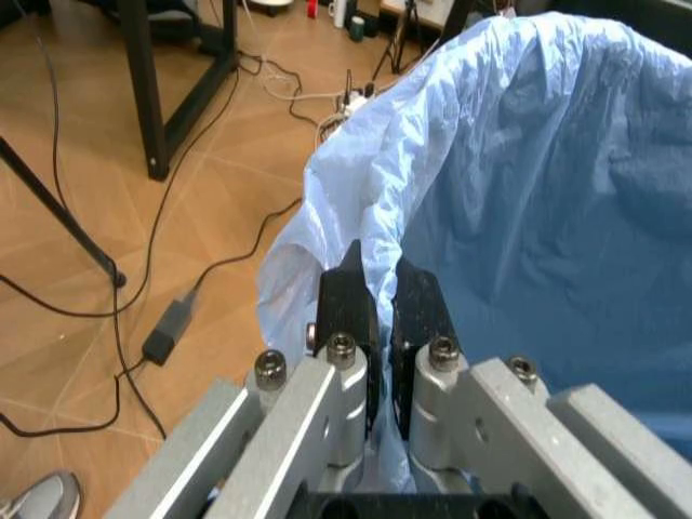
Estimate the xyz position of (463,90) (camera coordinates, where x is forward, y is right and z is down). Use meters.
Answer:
(0.126, 0.043, -0.046)

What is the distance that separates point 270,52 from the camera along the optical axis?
1.91 metres

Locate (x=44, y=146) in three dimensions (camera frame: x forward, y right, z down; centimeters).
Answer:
(116.8, -100.9, -29.2)

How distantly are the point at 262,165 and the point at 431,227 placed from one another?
1227 mm

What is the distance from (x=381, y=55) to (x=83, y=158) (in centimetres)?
164.0

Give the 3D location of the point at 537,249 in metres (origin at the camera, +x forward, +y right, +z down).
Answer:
(0.191, 0.106, -0.005)

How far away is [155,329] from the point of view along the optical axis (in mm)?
848

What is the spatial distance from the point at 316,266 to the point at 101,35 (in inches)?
81.53

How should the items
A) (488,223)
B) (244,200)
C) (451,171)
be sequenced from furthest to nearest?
(244,200)
(488,223)
(451,171)

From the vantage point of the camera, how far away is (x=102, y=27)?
66.54 inches

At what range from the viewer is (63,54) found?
149.7 cm

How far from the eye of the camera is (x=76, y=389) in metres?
0.77

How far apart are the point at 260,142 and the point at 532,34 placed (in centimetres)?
138.1

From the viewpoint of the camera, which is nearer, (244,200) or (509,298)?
(509,298)

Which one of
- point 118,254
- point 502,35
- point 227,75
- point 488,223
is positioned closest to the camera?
point 502,35

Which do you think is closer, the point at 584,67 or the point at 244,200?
the point at 584,67

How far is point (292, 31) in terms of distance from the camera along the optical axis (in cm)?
211.8

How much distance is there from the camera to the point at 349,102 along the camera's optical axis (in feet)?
5.46

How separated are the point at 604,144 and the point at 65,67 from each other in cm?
190.3

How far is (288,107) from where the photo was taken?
160.5 cm

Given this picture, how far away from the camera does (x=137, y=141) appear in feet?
4.19

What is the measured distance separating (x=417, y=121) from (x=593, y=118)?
0.09 metres

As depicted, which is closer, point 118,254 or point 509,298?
point 509,298
